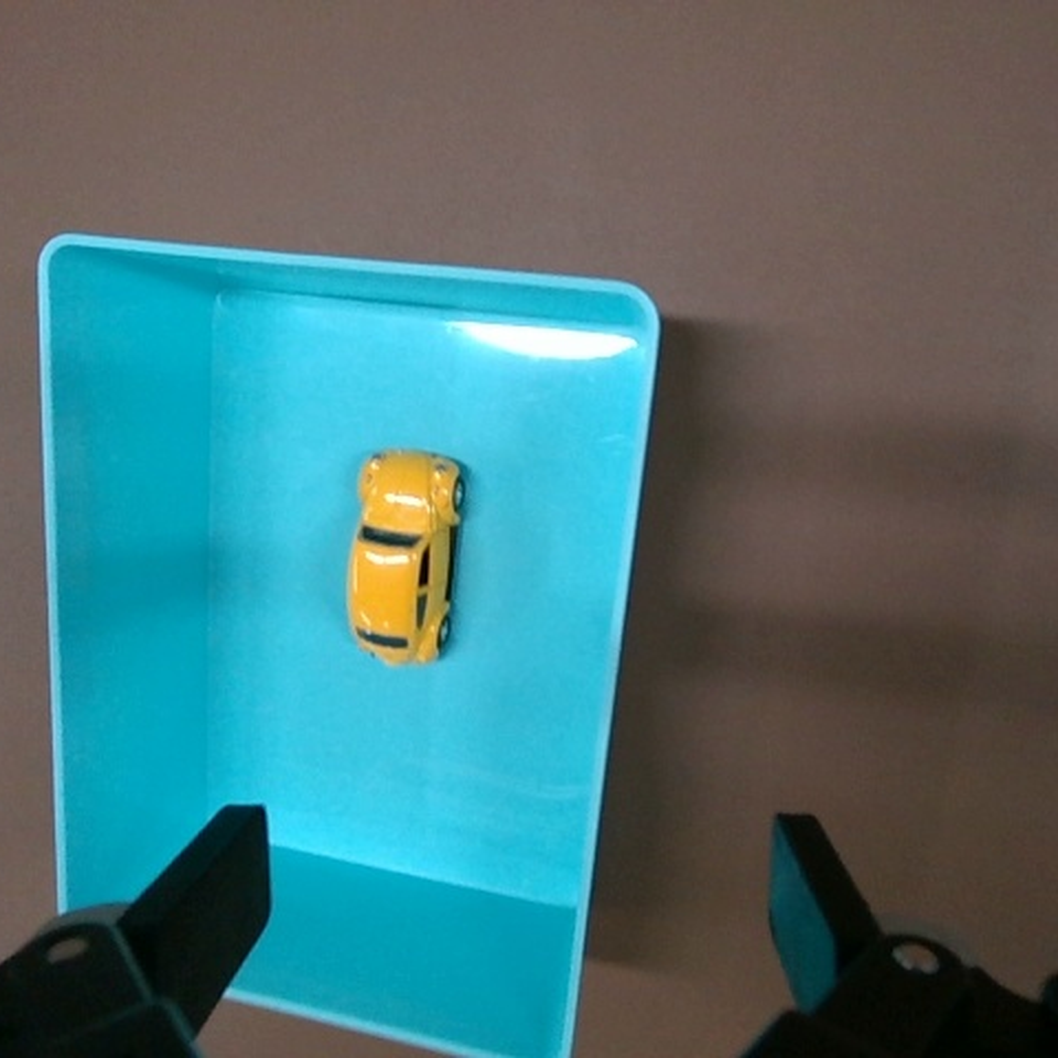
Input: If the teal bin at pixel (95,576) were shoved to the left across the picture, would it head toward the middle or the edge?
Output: The edge
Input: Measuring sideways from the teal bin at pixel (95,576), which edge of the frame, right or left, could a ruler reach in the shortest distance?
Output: Left
